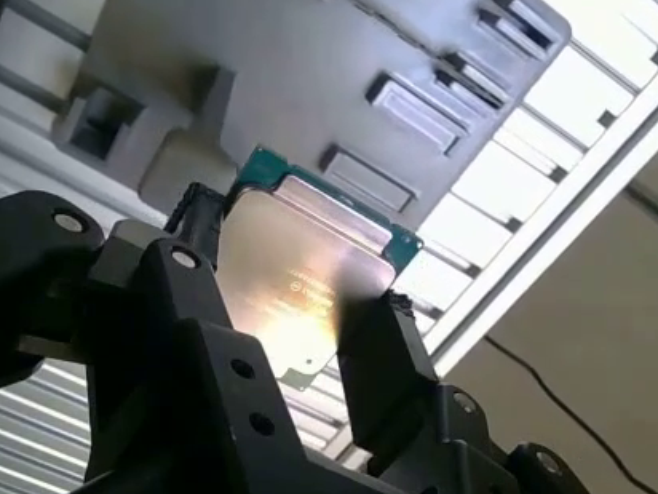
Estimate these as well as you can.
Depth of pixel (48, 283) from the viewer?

Its depth is about 3.6 in.

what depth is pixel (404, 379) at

The camera is 4.9 in from pixel (404, 379).

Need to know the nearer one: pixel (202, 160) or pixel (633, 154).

Pretty sure it's pixel (202, 160).

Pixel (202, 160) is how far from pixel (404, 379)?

~5.2 in

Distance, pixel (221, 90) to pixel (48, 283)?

It comes to 9.4 in.

